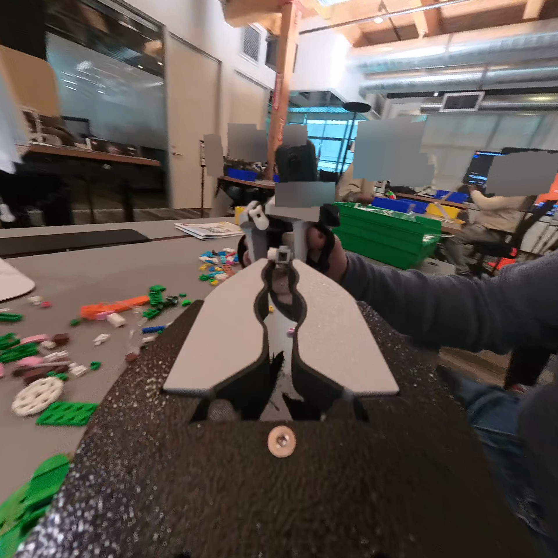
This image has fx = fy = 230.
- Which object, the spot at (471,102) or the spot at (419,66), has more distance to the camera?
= spot at (471,102)
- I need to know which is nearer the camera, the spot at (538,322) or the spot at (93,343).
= spot at (93,343)
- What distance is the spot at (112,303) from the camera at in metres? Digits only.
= 0.296
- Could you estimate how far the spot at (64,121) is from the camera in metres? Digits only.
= 2.055
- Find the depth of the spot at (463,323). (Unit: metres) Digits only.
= 0.310
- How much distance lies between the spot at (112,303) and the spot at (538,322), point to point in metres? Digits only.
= 0.530
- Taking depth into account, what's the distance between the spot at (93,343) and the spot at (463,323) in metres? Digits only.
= 0.442
